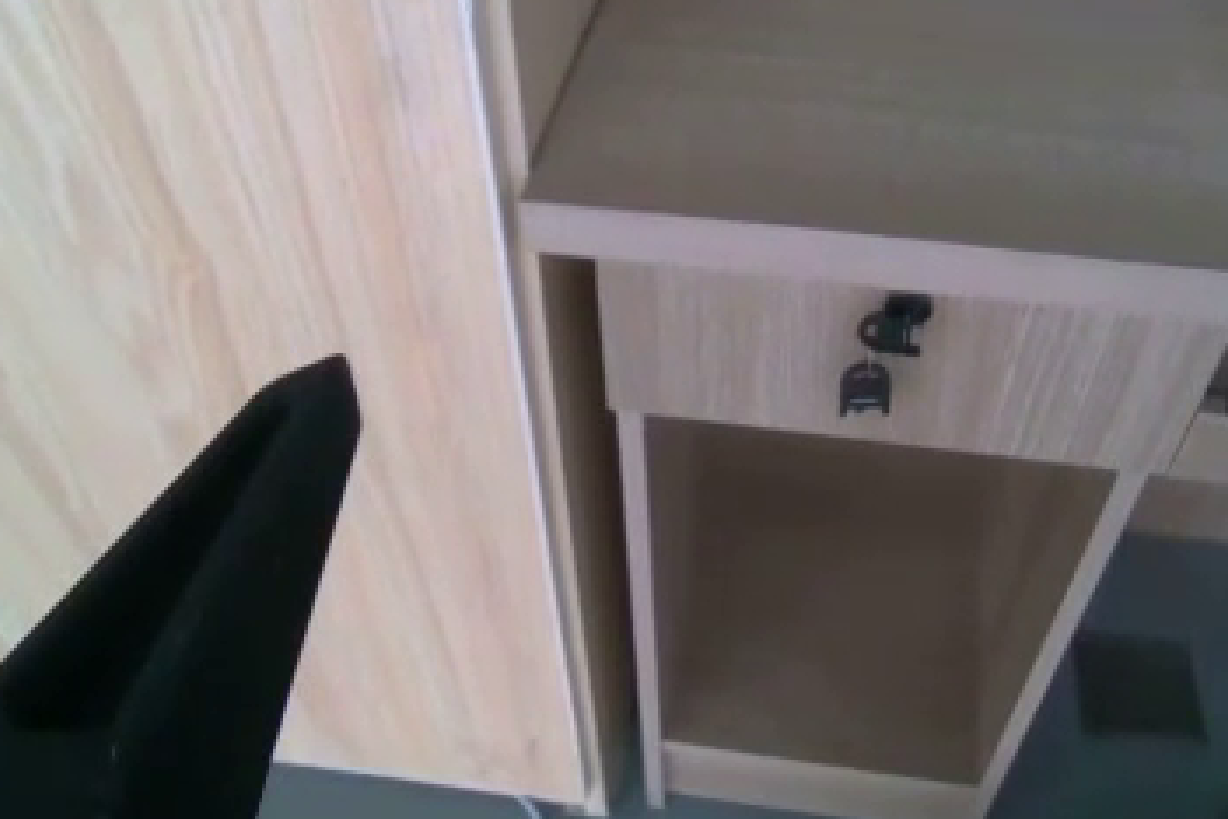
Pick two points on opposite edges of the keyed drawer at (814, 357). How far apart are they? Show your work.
True span: about 28.9 cm
Opposite edges: (603, 334), (1197, 400)
Span in pixels = sqrt((1197 - 603)^2 + (400 - 334)^2) = 598 px
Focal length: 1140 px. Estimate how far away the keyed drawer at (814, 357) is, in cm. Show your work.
Depth = focal length * true span / span in pixels = 1140 * 28.9 / 598 = 55.1 cm
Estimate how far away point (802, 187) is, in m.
0.502
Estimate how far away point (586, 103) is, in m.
0.543
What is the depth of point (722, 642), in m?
1.010
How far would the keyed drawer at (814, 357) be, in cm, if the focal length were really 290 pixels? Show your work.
Depth = focal length * true span / span in pixels = 290 * 28.9 / 598 = 14.0 cm
